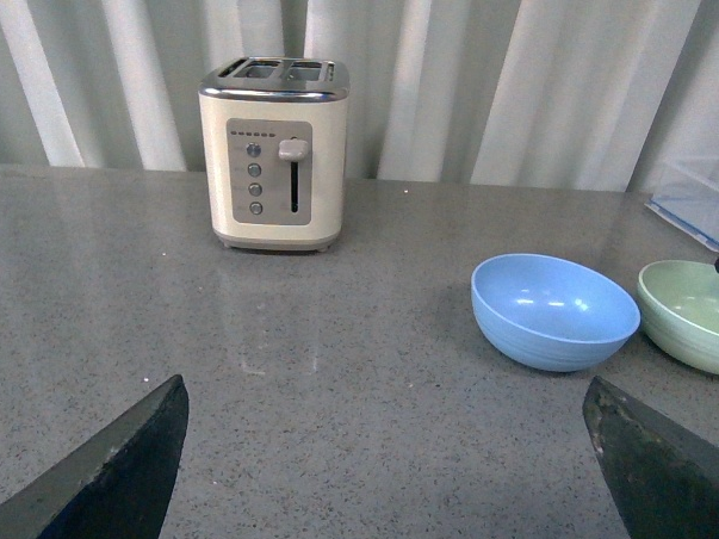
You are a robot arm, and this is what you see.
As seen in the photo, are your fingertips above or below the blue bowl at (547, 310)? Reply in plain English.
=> The fingertips appear below the blue bowl at (547, 310) in the photo.
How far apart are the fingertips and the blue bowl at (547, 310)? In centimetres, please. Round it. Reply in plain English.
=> The gap from the gripper tips to the blue bowl is around 39 cm.
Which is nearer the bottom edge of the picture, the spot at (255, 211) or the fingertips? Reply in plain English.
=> The fingertips are closer to the bottom edge than the spot at (255, 211).
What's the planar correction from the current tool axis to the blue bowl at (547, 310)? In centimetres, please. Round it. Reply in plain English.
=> The in-plane displacement from the gripper axis to the blue bowl at (547, 310) amounts to 19 cm to the right and 17 cm down.
